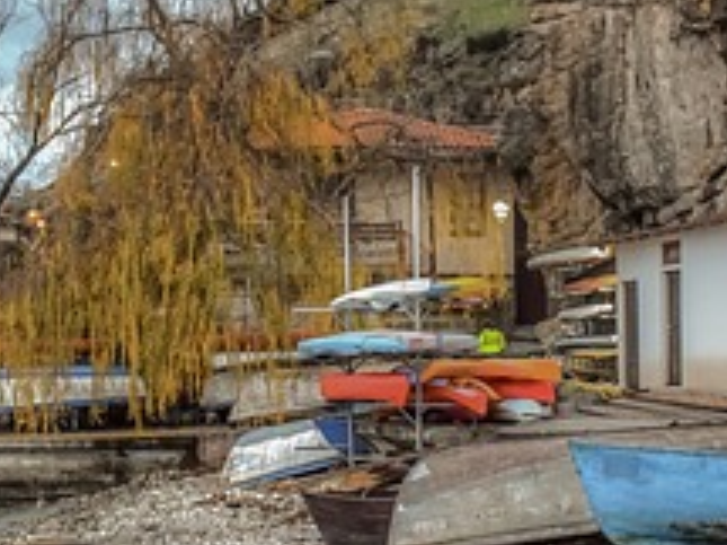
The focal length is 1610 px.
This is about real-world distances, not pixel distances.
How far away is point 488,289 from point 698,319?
2128 cm

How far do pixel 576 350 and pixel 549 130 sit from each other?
1290cm

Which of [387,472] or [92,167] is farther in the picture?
[92,167]

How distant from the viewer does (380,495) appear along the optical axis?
17.3 m

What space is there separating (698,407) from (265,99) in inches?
381

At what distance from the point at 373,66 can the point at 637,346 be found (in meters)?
9.86

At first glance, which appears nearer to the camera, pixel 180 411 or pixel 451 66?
pixel 180 411

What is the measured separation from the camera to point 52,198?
94.3 feet

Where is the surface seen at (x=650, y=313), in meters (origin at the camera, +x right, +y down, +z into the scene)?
(5.97, 0.85, 33.19)

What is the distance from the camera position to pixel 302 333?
2893 centimetres

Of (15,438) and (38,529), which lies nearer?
(38,529)

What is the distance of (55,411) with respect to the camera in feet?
101

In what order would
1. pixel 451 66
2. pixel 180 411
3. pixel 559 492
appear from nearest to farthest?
pixel 559 492 < pixel 180 411 < pixel 451 66

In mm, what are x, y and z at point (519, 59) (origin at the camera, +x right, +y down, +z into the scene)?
(5975, -8201, 61569)

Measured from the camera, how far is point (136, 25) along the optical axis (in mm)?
28051

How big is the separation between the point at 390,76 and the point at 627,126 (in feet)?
34.4

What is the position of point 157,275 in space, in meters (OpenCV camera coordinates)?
(-3.48, 0.04, 28.10)

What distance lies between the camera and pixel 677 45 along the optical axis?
3675 cm

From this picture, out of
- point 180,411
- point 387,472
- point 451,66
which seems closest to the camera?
point 387,472

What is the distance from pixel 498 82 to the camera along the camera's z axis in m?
66.4

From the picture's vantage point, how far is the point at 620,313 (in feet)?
114

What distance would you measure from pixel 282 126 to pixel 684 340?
366 inches

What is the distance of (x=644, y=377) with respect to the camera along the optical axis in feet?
110
